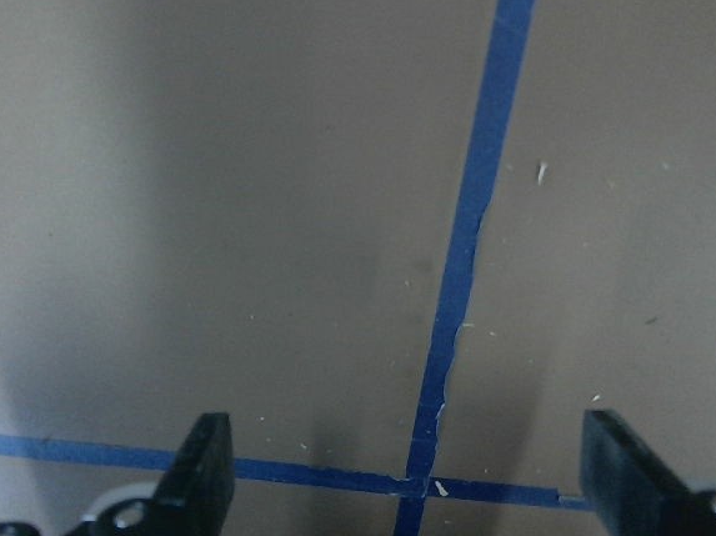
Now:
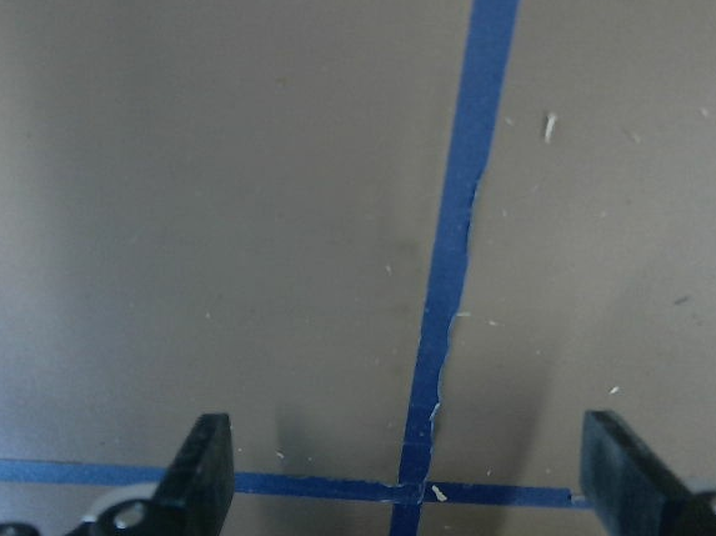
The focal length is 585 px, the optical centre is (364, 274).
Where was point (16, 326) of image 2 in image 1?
[88, 321]
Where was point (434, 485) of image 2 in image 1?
[437, 480]
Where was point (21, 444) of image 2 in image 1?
[77, 427]
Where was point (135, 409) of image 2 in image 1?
[181, 399]
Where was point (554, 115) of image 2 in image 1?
[545, 164]
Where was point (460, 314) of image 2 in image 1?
[465, 324]
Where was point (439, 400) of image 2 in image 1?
[444, 401]
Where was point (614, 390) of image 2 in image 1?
[596, 398]
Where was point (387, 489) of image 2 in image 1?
[396, 482]
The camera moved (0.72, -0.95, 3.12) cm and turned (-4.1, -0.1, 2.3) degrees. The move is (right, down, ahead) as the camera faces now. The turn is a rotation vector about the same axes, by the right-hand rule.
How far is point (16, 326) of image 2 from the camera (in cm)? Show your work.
In image 1: (88, 321)
Lens distortion: small
Without the rotation = (88, 321) rotated by (4.1, 0.1, -2.3) degrees = (92, 290)
Disparity in x = 92 - 16 = 76 px
Pixels from centre = 92 - 364 = -272 px
Depth = (focal length * move right - pixels from centre * move ahead) / disparity = (585 * 0.72 - (-272) * 3.12) / 76 = (421.2 - (-848.64)) / 76 = 1269.84 / 76 = 16.7 cm
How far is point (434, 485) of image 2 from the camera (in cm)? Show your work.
In image 1: (437, 480)
Lens distortion: small
Without the rotation = (437, 480) rotated by (4.1, 0.1, -2.3) degrees = (444, 431)
Disparity in y = 431 - 485 = -54 px
Pixels from centre = 431 - 274 = 157 px
Depth = (focal length * move down - pixels from centre * move ahead) / disparity = (585 * (-0.95) - 157 * 3.12) / (-54) = (-555.75 - 489.84) / (-54) = -1045.59 / (-54) = 19.4 cm
